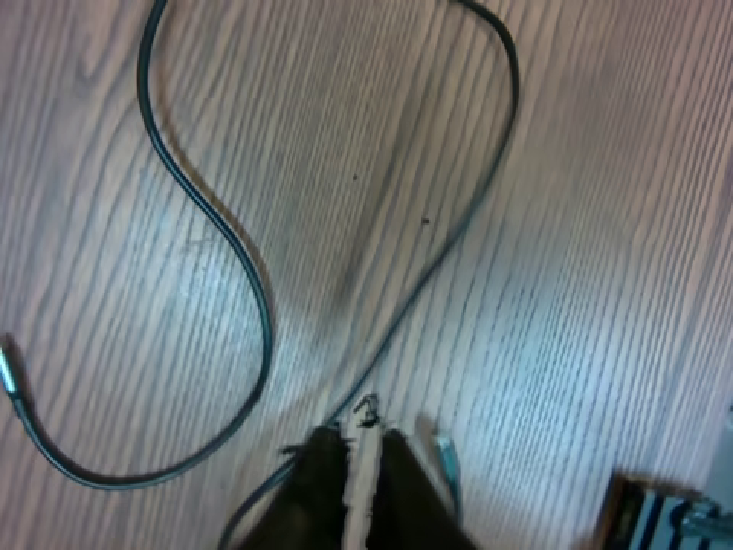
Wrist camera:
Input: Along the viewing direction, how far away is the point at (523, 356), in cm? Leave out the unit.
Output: 29.7
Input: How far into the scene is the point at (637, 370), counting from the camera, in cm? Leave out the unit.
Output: 30.8
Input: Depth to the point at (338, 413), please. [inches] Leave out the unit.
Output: 11.2
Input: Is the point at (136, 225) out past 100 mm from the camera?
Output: yep
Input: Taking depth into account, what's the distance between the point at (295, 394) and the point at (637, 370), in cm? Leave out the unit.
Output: 21.2
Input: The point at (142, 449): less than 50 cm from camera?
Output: yep
